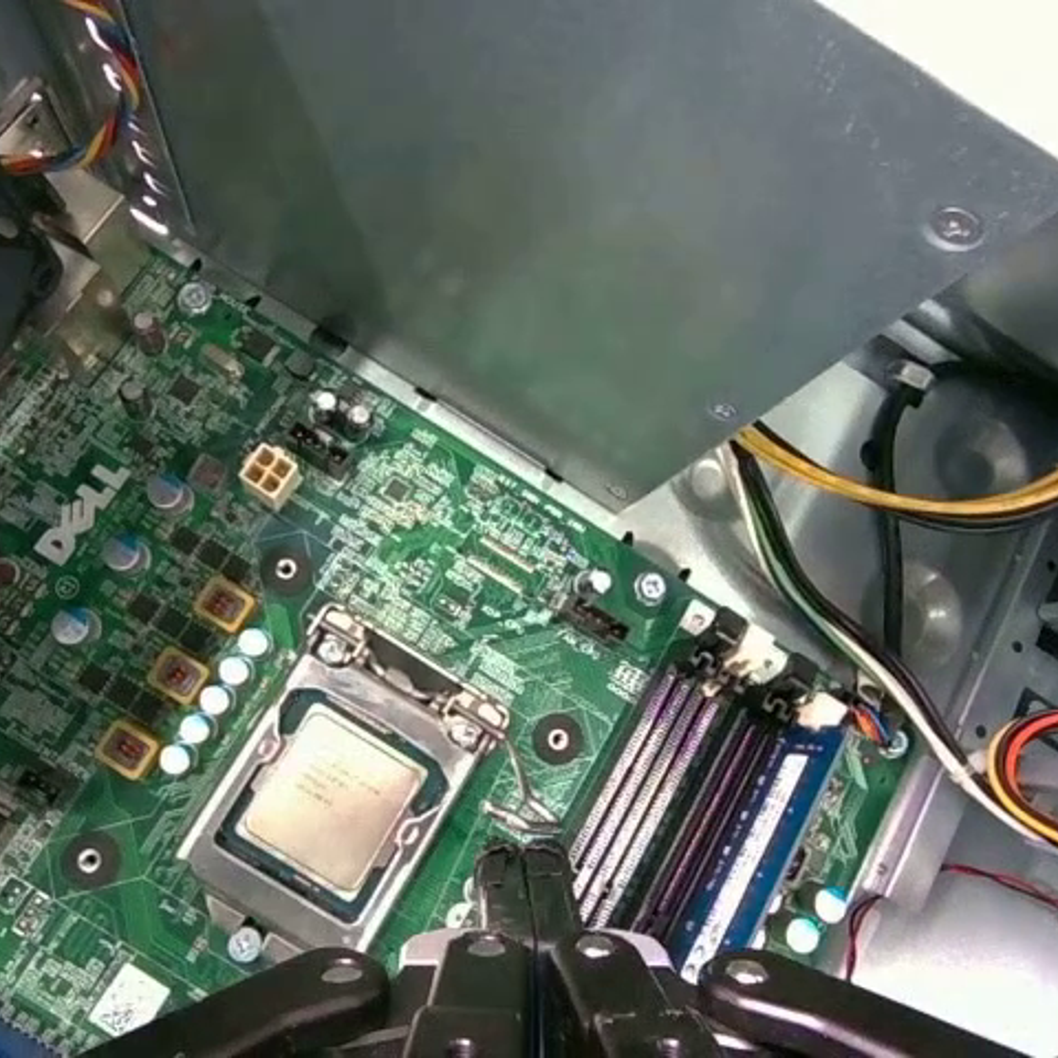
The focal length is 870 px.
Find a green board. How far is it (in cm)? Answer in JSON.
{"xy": [426, 538], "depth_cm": 21.1}
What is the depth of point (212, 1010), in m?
0.093
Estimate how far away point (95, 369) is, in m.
0.207
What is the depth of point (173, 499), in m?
0.196
